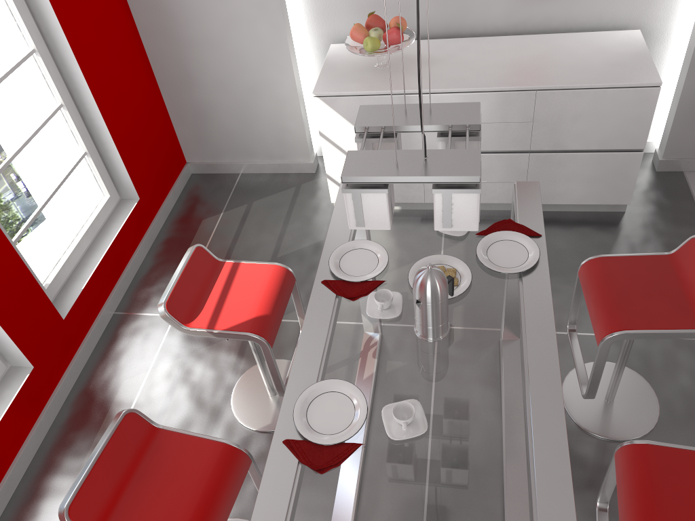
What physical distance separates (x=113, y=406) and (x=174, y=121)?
2064 mm

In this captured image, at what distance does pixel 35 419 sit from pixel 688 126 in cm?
399

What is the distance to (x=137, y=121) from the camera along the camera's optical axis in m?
3.78

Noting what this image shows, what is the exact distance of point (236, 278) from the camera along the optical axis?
256 centimetres

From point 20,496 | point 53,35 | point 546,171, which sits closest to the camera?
point 20,496

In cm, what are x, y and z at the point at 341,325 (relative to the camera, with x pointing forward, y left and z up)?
(197, 2, -21)

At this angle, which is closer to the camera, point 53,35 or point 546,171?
point 53,35

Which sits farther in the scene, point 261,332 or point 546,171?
point 546,171

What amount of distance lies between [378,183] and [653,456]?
1230 millimetres

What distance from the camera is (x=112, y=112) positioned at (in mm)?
3511

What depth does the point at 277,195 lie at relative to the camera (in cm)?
418

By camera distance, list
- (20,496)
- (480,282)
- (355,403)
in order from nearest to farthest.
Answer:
(355,403) < (480,282) < (20,496)

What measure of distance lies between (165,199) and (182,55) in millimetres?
961

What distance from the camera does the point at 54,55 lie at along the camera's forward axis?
3180 millimetres

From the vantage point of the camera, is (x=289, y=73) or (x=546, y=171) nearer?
(x=546, y=171)

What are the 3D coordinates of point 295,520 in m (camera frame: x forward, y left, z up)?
(1.52, 0.13, -0.66)

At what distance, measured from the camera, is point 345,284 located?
2.09m

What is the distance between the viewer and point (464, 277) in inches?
80.3

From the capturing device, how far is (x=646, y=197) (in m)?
3.71

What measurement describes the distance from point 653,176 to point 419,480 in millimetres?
3093

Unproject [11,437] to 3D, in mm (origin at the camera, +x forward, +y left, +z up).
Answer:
(2786, 1556, -821)

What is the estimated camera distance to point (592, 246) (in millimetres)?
3466

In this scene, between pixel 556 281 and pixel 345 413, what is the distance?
1985mm
